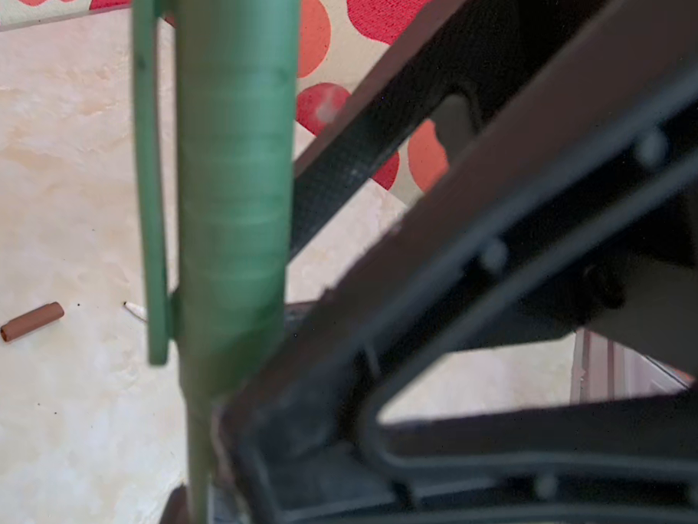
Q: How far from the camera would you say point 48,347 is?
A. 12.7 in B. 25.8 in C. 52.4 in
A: A. 12.7 in
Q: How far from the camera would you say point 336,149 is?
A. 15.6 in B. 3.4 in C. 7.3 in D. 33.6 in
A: B. 3.4 in
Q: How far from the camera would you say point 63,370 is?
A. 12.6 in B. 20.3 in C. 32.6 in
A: A. 12.6 in
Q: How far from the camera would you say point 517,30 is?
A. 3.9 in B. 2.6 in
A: A. 3.9 in
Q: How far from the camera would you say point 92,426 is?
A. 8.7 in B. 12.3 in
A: B. 12.3 in
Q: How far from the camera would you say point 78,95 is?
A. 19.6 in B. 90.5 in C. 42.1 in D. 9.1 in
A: A. 19.6 in
